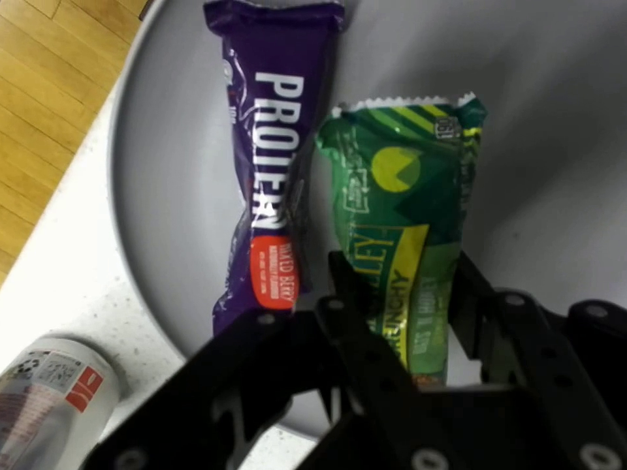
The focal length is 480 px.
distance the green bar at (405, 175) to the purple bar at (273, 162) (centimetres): 6
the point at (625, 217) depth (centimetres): 21
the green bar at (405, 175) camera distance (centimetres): 13
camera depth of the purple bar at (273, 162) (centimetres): 17
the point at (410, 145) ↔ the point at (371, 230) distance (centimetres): 3
